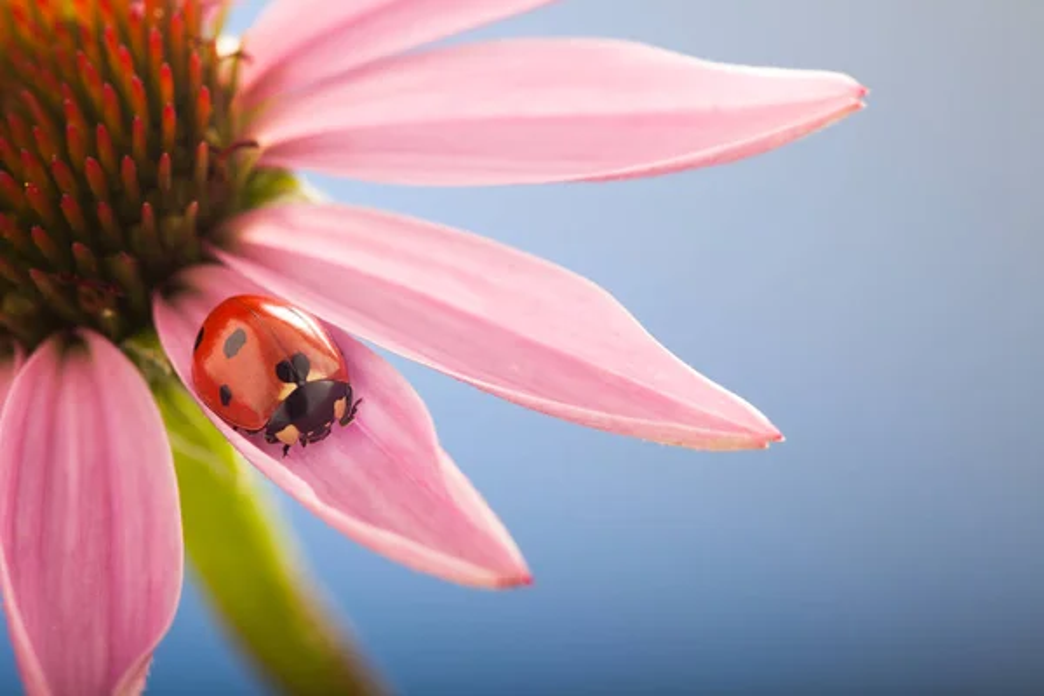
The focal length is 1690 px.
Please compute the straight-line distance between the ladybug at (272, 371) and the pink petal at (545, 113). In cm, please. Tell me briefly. Straight-line distance, the ladybug at (272, 371) to the pink petal at (545, 113): 1.8 cm.
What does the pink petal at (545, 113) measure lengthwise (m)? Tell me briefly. The actual length of the pink petal at (545, 113) is close to 0.028 m.
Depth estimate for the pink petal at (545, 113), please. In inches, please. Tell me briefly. The pink petal at (545, 113) is at a depth of 3.1 in.
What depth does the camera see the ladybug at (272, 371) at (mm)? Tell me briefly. The estimated depth of the ladybug at (272, 371) from the camera is 69 mm.
